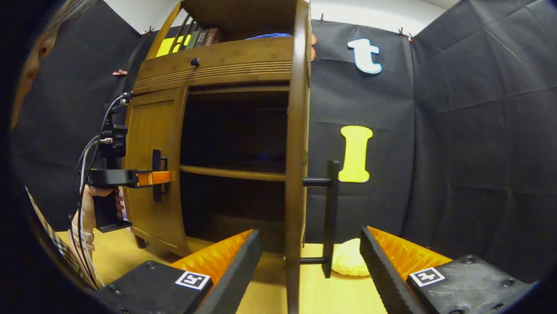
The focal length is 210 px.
Straight-line distance, the surface at (279,5) to the surface at (238,44)? A rough figure will do.
Around 453 mm
Give me the depth of the surface at (374,207). A rough figure will do.
Around 966 mm
farther from camera: the surface at (414,227) or the surface at (279,5)?
The surface at (414,227)
Checking: how far is the surface at (314,43) from my camera right now? A rough figure will do.
Around 971 mm
Which one is deeper in the image, the surface at (384,49) or the surface at (434,56)?
The surface at (384,49)
240 mm: is the surface at (238,44) farther than that from the camera?
Yes
Measure the surface at (384,49) to the surface at (434,56), straight line. A rough figure will do.
Around 329 mm
Give the 3D distance separating the surface at (414,227) and the surface at (374,207). A rough figure will do.
Around 275 mm
